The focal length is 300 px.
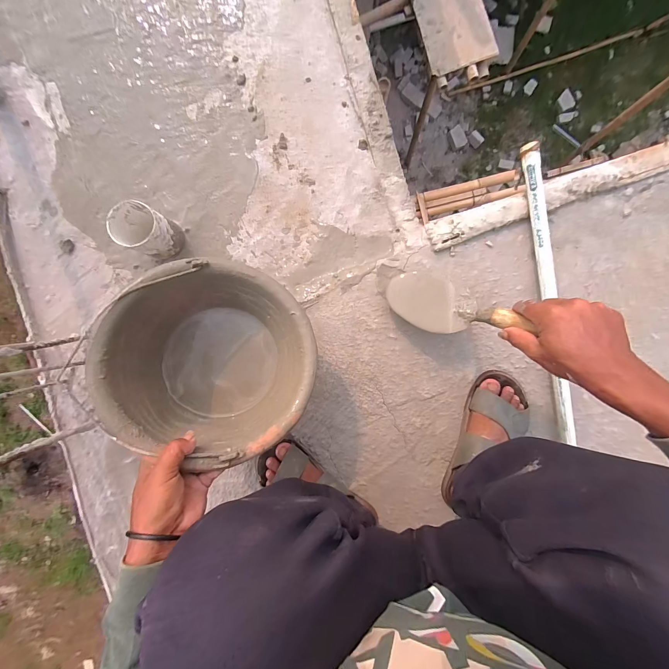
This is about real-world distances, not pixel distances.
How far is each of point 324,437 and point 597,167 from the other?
2.187 ft

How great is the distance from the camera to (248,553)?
0.183m

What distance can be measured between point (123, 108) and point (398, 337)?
0.675 m

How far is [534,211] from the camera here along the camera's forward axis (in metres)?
0.500

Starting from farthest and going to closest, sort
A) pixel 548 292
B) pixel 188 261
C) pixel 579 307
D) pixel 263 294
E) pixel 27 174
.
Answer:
pixel 27 174 > pixel 548 292 > pixel 263 294 > pixel 188 261 > pixel 579 307

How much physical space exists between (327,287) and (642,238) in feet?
1.802

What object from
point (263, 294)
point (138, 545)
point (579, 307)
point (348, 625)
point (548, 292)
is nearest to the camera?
point (348, 625)

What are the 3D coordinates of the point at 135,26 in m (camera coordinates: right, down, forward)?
(-0.374, -0.578, 0.571)

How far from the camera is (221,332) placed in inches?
19.09

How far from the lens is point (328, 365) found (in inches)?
21.76

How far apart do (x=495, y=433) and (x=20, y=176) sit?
3.197ft

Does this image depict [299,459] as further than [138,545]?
Yes

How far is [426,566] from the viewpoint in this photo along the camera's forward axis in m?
0.370

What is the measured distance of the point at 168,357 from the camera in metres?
0.470

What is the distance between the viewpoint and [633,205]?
515mm

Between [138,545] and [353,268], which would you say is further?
[353,268]

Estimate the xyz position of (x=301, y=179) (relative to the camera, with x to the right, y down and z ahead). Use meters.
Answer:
(-0.062, -0.288, 0.565)

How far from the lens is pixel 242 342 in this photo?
1.598 feet

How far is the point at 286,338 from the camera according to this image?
0.449m

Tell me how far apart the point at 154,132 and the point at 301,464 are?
2.220ft

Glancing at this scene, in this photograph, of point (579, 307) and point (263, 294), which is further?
point (263, 294)

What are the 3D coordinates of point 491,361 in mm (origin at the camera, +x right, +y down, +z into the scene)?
(280, 49, 544)

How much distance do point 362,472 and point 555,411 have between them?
360 mm
